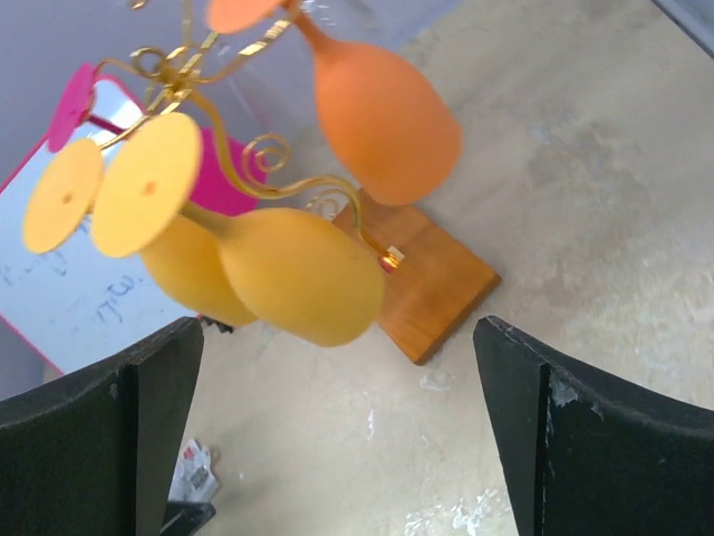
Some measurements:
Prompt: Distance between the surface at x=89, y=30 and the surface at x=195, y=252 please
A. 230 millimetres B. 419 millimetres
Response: B

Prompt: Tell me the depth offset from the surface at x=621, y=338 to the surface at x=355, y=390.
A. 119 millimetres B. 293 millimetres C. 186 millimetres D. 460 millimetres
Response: A

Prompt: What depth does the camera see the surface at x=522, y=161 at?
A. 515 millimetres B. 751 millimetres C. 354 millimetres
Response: A

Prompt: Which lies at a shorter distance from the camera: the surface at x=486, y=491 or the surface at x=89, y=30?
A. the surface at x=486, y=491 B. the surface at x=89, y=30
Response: A

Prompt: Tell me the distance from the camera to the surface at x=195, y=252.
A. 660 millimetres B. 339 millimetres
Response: B

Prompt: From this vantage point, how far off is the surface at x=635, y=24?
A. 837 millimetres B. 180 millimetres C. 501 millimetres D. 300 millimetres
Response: C

